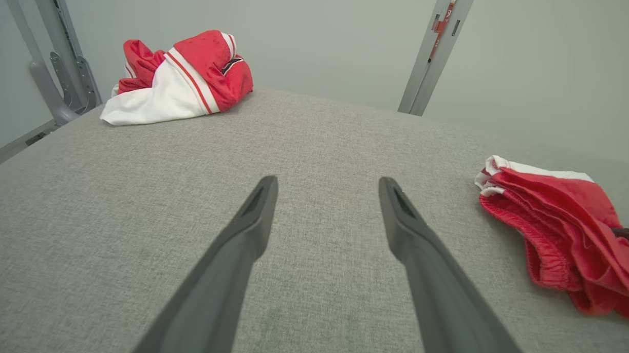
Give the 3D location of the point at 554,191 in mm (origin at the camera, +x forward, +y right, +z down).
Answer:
(184, 186, 12)

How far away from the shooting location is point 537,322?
16.7 cm

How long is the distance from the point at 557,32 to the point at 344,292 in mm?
796

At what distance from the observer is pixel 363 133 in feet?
1.07

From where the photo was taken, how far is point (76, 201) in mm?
195

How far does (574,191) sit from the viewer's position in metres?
0.18

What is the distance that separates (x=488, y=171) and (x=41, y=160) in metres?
0.43

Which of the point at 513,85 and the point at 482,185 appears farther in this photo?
the point at 513,85

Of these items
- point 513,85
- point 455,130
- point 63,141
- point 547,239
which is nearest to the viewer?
point 547,239

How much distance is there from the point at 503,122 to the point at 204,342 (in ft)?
2.90

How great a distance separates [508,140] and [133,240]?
0.50 m

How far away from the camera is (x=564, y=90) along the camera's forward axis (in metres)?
0.62

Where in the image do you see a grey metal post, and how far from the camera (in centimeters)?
(437, 59), 62.5 centimeters

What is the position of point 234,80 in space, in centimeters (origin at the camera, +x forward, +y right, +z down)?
(33.0, -10.6, -12.8)

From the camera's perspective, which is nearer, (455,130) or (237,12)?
(455,130)

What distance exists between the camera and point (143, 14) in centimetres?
64.0

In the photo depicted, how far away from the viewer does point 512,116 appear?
686 mm

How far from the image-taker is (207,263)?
0.219 ft
